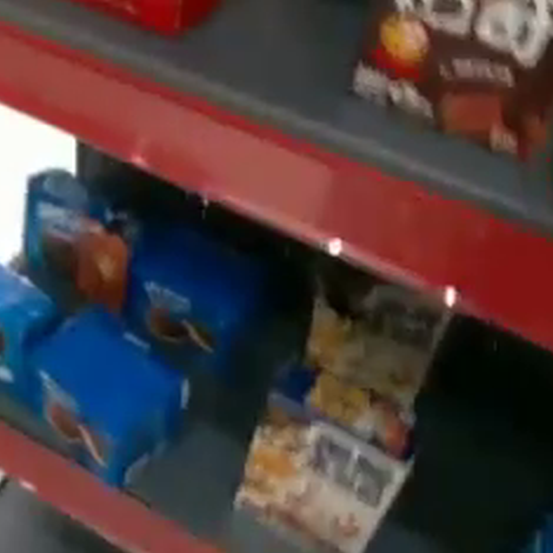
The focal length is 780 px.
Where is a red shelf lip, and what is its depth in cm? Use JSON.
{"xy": [431, 241], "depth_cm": 32.8}
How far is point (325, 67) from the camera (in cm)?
39.0
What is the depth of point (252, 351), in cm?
76.8
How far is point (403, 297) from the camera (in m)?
0.652
